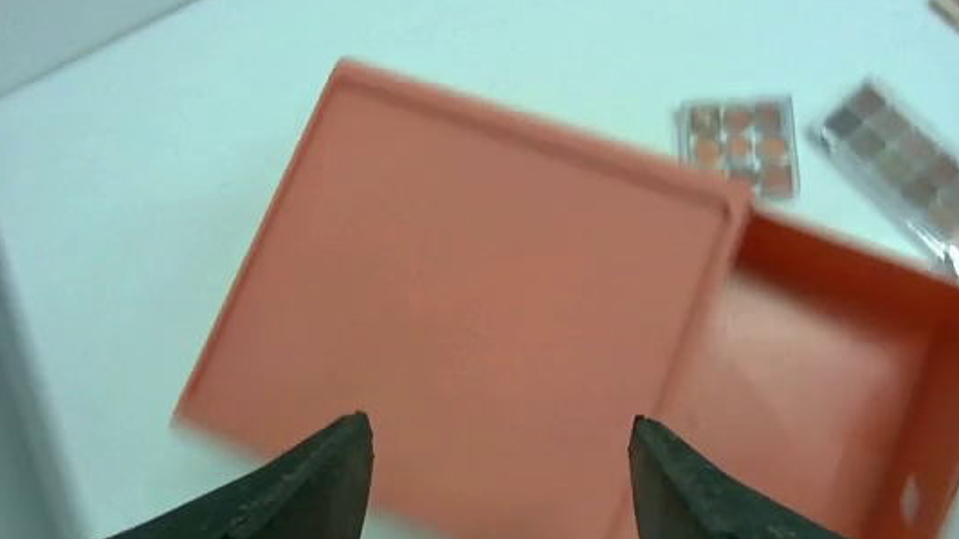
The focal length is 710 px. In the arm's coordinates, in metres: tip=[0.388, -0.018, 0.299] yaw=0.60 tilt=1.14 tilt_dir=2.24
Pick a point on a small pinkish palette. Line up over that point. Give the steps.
Small pinkish palette: at (875, 143)
Spot straight below the gripper: (573, 481)
Gap right in the picture ≈ 0.185 m
Gap up in the picture ≈ 0.216 m
Picture right, in the arm's axes = (cos(yaw), sin(yaw)) = (cos(0.60), sin(0.60)) = (0.825, 0.565)
Picture up, in the arm's axes = (-sin(yaw), cos(yaw)) = (-0.565, 0.825)
Move = gap right * picture right + gap up * picture up = 0.185 * (0.825, 0.565) + 0.216 * (-0.565, 0.825) = (0.031, 0.283) m
New position = tip + move = (0.388, -0.018) + (0.031, 0.283) = (0.419, 0.265) m
Length of the move = sqrt(0.031^2 + 0.283^2) = 0.285 m
Lined up before moving (within 0.02 m)? 0.285 >= 0.02, so no
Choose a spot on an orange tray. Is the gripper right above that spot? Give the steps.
Orange tray: at (498, 280)
Spot straight below the gripper: (573, 481)
Gap right in the picture ≈ -0.030 m
Gap up in the picture ≈ 0.087 m
Picture right, in the arm's axes = (cos(yaw), sin(yaw)) = (cos(0.60), sin(0.60)) = (0.825, 0.565)
Picture up, in the arm's axes = (-sin(yaw), cos(yaw)) = (-0.565, 0.825)
Move = gap right * picture right + gap up * picture up = -0.030 * (0.825, 0.565) + 0.087 * (-0.565, 0.825) = (-0.074, 0.055) m
New position = tip + move = (0.388, -0.018) + (-0.074, 0.055) = (0.314, 0.037) m
Length of the move = sqrt((-0.074)^2 + 0.055^2) = 0.092 m
Lined up (within 0.02 m)? 0.092 >= 0.02, so no
